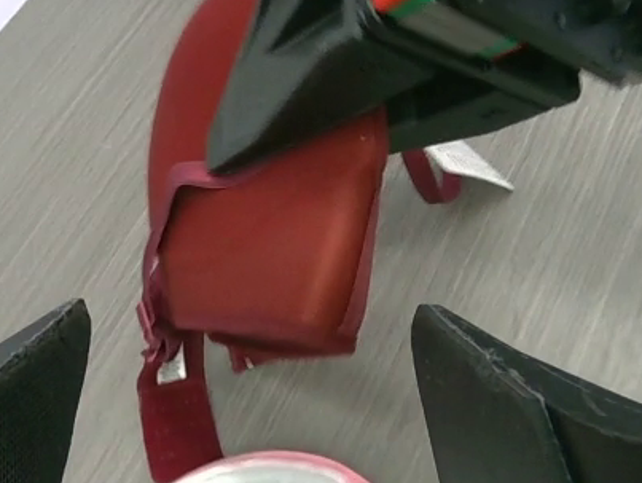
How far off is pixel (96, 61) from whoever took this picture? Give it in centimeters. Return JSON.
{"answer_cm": 50.2}
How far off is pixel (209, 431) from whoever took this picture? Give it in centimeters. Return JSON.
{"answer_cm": 31.0}
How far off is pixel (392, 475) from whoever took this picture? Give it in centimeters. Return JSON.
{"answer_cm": 29.9}
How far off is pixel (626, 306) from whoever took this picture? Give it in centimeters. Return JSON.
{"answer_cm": 31.3}
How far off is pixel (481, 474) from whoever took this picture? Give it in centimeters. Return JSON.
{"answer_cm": 10.6}
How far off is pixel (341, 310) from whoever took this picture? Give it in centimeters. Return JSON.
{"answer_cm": 14.3}
